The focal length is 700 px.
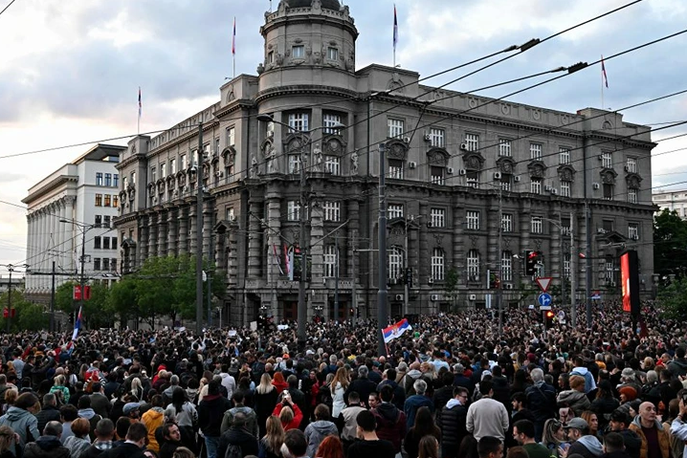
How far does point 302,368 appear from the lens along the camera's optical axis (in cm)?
1638

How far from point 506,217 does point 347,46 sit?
25.4 metres

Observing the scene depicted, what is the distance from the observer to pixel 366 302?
6219 centimetres

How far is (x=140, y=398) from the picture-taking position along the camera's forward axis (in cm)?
1364

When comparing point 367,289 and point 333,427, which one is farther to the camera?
point 367,289

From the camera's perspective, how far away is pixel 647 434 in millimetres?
8935

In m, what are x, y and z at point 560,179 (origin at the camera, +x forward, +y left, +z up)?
(79.59, -24.42, 5.61)

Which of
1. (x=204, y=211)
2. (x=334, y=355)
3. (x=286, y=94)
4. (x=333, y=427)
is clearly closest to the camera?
(x=333, y=427)

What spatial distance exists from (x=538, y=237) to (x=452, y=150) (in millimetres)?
15353

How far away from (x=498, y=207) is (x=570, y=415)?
211ft

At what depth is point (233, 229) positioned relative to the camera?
64.6 m

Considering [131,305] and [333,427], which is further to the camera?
[131,305]

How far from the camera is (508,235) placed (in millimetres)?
74695

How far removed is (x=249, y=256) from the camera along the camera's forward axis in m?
64.0

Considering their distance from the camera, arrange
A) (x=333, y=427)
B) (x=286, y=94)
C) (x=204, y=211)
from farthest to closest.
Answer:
(x=204, y=211) → (x=286, y=94) → (x=333, y=427)

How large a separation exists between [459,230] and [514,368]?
177ft

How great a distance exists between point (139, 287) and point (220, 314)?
8163 mm

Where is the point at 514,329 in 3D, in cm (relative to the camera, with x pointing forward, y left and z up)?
(3434, -834, -491)

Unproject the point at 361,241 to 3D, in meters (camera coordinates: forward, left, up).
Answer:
(62.87, -1.58, -1.11)

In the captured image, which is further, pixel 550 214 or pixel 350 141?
pixel 550 214

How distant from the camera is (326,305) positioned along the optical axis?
59249 mm

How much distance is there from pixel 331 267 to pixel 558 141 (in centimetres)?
3347

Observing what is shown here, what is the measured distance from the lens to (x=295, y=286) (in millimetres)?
59410
